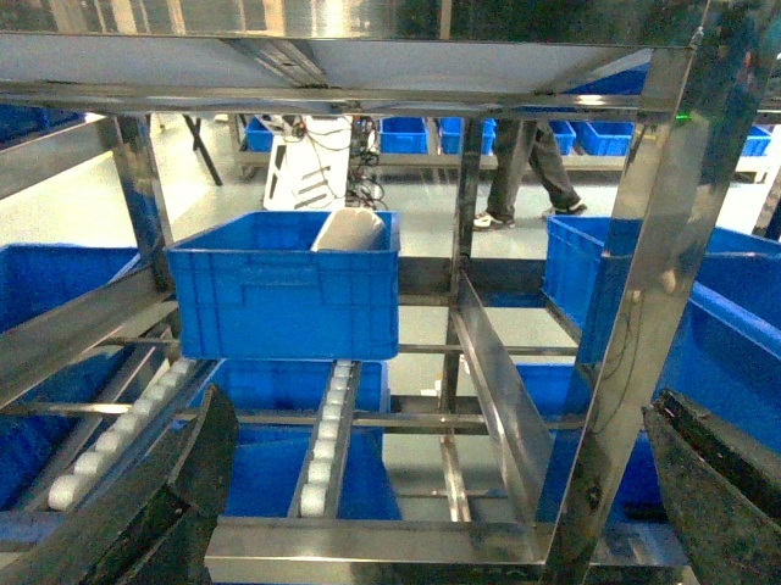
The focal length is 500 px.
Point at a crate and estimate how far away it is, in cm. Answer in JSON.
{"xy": [261, 297], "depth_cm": 67.1}
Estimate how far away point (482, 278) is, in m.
1.088
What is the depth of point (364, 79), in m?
0.410
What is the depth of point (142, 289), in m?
0.995
